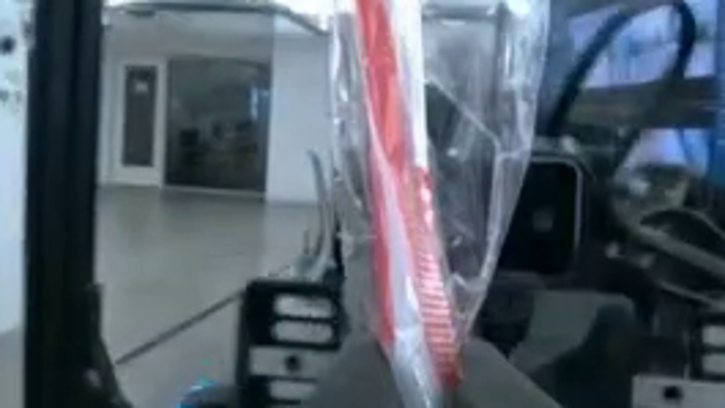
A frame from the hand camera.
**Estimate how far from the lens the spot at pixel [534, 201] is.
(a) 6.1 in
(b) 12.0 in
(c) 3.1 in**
b

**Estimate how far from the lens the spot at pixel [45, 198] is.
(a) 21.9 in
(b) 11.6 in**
a

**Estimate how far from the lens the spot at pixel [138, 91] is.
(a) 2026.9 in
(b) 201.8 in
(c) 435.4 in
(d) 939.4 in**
b

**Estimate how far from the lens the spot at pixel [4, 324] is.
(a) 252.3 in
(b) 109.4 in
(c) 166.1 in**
c

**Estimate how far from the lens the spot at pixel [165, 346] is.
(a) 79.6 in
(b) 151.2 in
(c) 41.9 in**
b

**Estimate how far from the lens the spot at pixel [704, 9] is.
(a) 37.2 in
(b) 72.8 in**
a

